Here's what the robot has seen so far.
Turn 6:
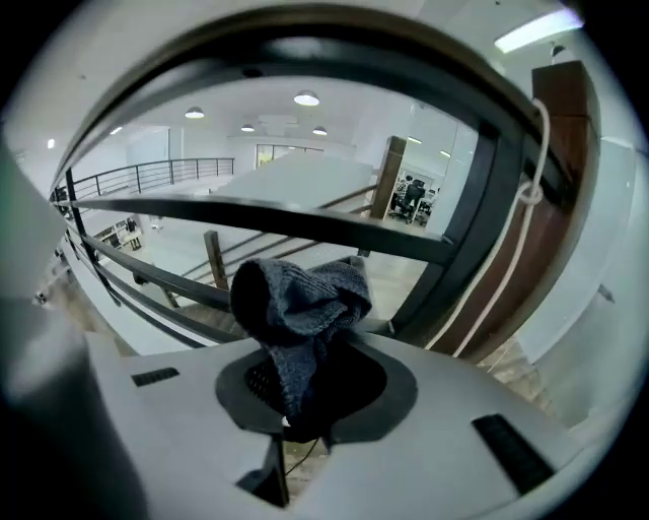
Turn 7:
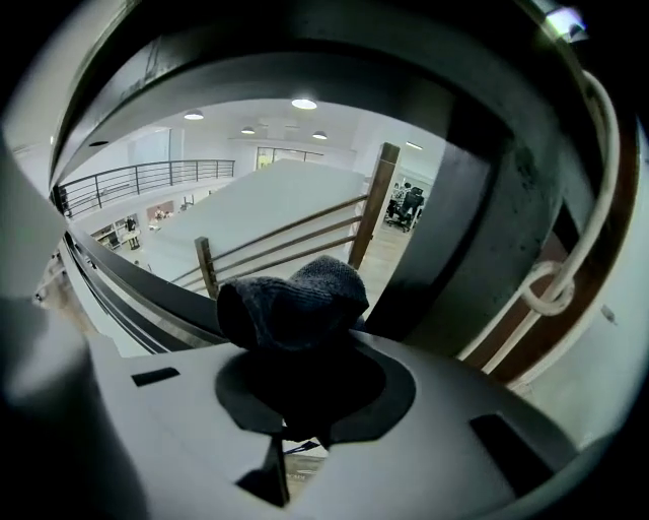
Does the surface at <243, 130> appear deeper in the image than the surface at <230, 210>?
yes

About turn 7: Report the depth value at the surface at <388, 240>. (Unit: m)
2.93

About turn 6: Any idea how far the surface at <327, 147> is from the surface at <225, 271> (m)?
6.33

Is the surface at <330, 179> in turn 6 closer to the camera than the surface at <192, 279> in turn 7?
yes

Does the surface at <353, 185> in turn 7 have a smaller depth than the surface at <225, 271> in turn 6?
yes

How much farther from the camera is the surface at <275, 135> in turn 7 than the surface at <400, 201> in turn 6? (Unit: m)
1.16

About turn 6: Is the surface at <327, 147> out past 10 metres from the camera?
no

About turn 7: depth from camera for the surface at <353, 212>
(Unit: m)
1.46

